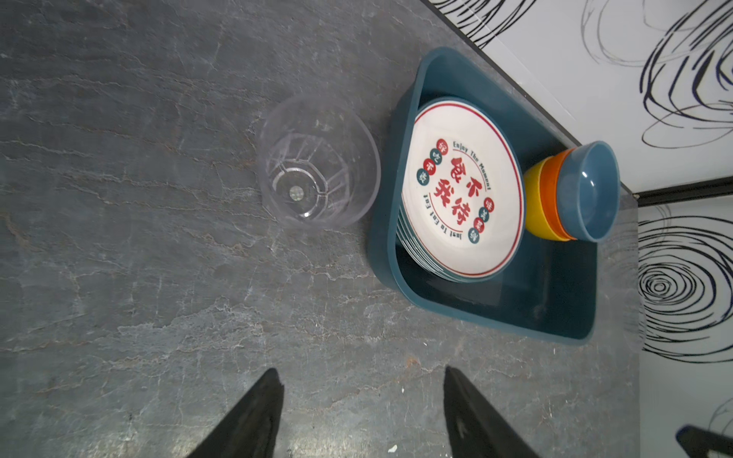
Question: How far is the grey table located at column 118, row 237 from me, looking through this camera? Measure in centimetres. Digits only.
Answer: 18.6

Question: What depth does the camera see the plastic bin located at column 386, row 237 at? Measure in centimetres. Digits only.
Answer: 20.6

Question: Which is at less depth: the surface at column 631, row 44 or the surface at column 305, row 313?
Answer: surface at column 305, row 313

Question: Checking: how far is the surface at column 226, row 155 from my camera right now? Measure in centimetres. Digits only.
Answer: 22.4

